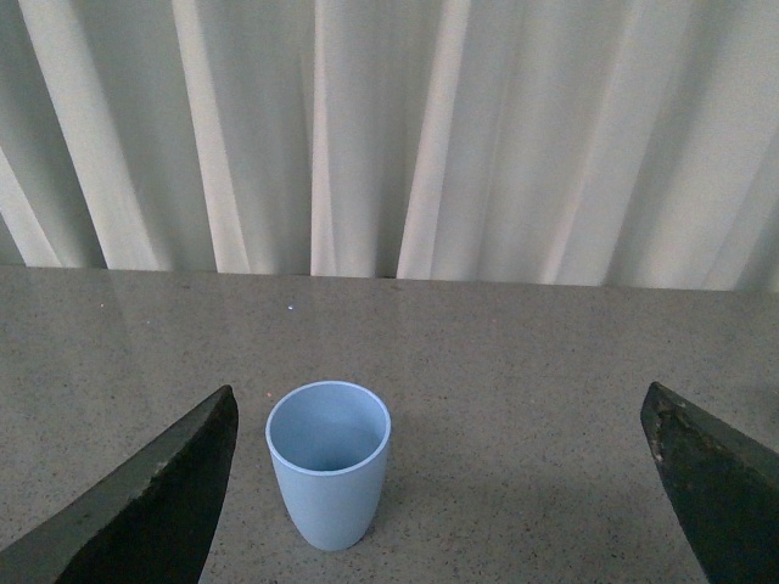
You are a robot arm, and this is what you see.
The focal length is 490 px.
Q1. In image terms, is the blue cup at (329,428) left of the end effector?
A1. yes

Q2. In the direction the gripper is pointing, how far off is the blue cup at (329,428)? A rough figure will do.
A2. Roughly 18 cm ahead of the tips.

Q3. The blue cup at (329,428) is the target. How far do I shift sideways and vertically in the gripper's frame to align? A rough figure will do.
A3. Move the gripper 5 cm left and 19 cm down.

